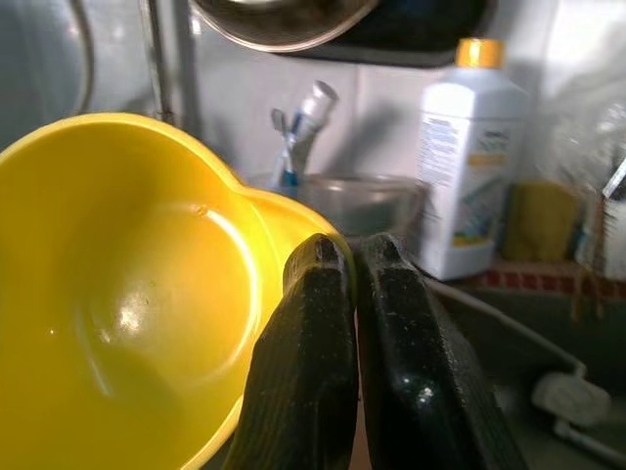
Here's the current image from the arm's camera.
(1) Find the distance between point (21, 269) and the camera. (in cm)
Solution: ~14.2 centimeters
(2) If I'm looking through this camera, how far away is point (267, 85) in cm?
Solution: ~44.9 centimeters
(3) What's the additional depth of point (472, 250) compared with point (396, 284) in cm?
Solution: ~33.0 centimeters
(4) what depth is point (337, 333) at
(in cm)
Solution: ~6.0 centimeters
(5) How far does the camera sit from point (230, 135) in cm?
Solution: ~47.3 centimeters
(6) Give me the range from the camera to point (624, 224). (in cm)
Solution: ~40.2 centimeters
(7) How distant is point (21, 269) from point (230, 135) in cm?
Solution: ~35.5 centimeters
